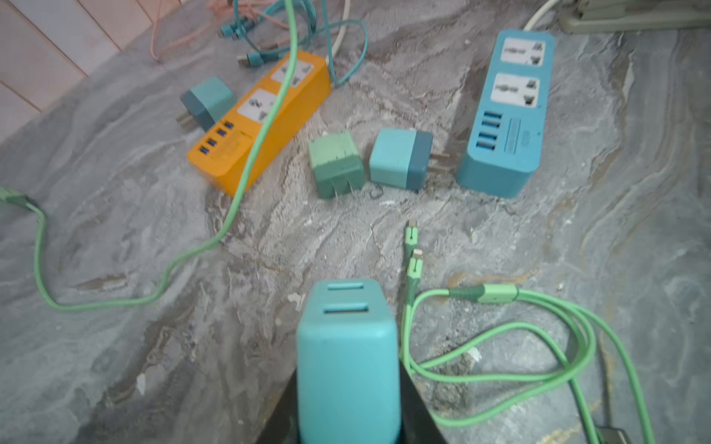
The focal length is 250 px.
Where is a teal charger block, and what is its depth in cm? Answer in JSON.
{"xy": [346, 332], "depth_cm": 5.9}
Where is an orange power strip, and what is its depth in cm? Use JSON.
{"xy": [218, 154], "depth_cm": 20.7}
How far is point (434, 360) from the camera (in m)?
0.15
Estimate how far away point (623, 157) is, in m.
0.20
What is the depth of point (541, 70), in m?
0.21
